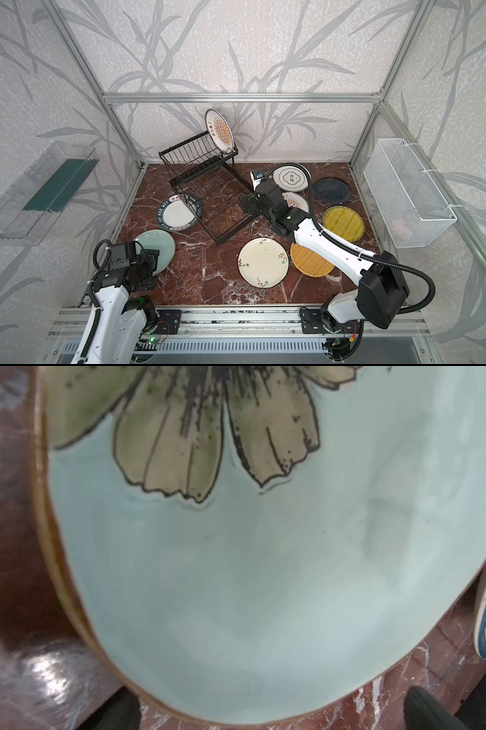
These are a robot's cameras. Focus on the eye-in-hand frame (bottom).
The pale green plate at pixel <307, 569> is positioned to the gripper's right.
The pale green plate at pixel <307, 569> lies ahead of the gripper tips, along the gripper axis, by 40 mm.
